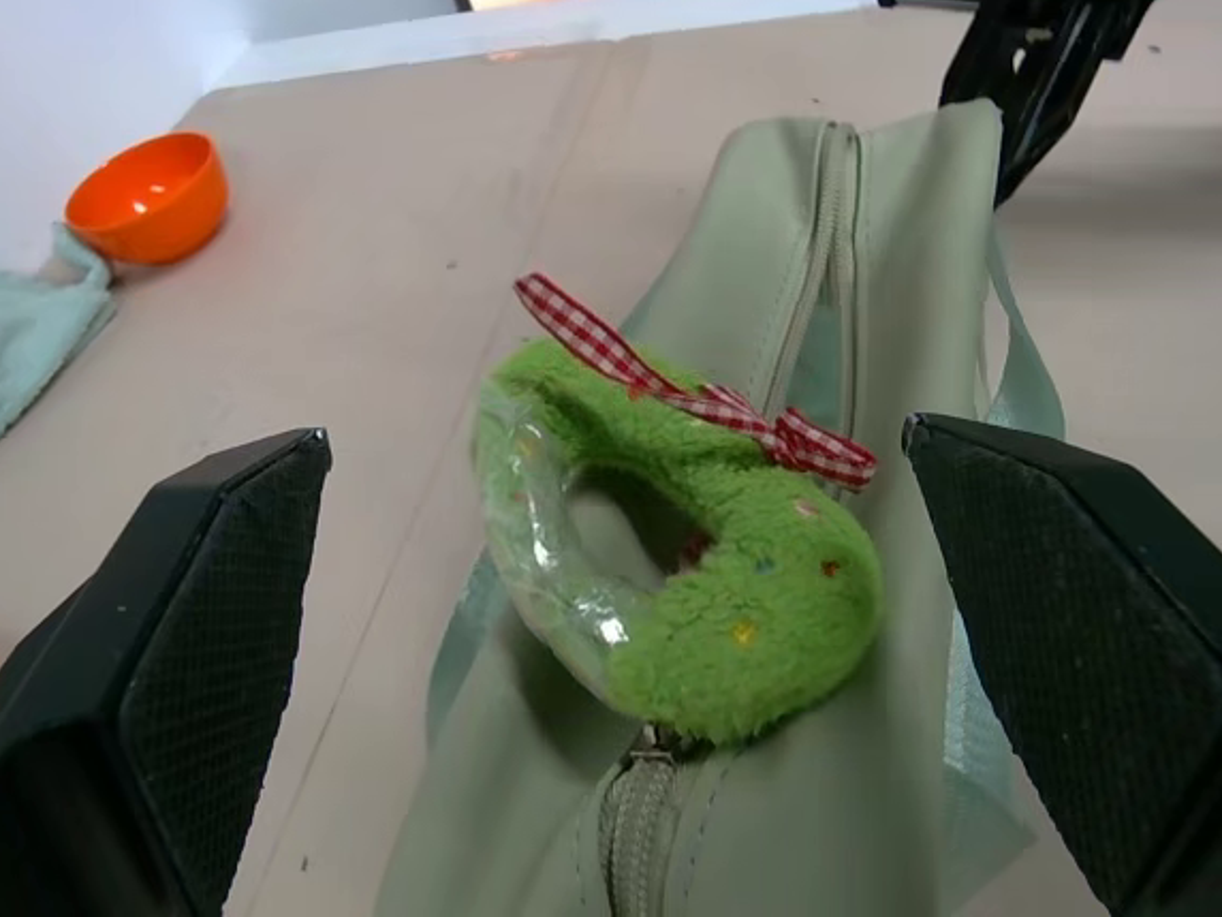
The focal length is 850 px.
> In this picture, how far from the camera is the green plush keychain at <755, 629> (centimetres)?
11.9 centimetres
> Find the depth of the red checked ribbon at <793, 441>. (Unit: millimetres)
140 millimetres
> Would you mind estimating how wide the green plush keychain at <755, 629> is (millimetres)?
71 millimetres
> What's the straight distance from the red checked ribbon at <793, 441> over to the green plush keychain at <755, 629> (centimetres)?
3.6 centimetres
